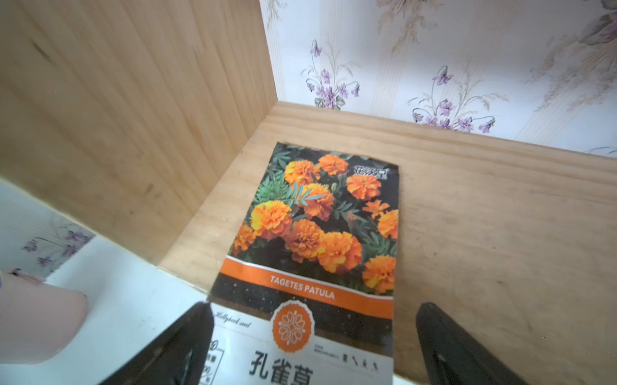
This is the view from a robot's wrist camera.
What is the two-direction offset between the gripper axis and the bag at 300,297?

0.7 centimeters left and 2.5 centimeters down

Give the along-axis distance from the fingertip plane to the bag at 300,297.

Roughly 2.8 centimeters

